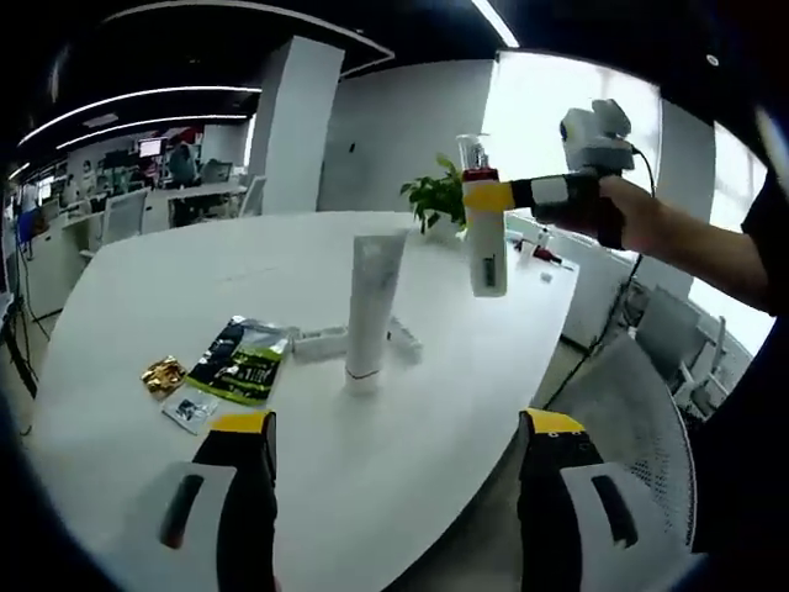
How wide does the hand have to open to take the white tube near (376, 253)? Report lengths in cm. Reply in plain English.
=> Measured across, the white tube near (376, 253) comes to 4.1 centimetres.
